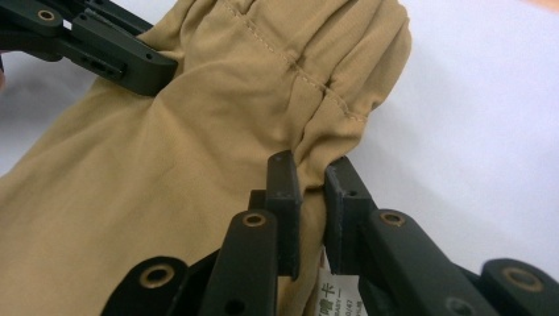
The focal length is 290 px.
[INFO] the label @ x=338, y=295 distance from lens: 3.8 inches.
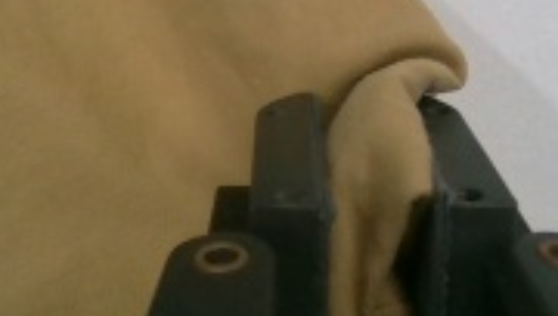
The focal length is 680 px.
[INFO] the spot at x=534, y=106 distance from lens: 5.8 inches.
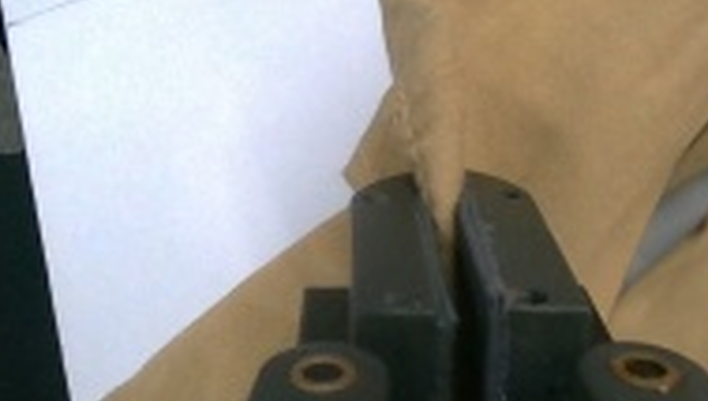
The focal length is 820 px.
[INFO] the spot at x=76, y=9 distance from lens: 9.1 inches.
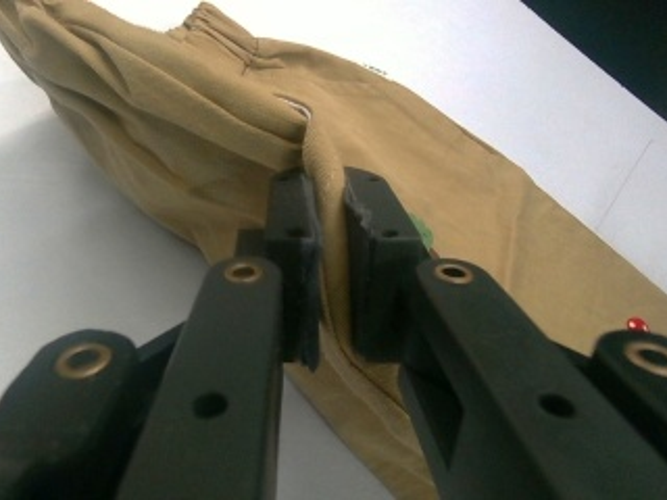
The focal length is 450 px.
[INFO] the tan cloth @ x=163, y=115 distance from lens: 4.7 inches.
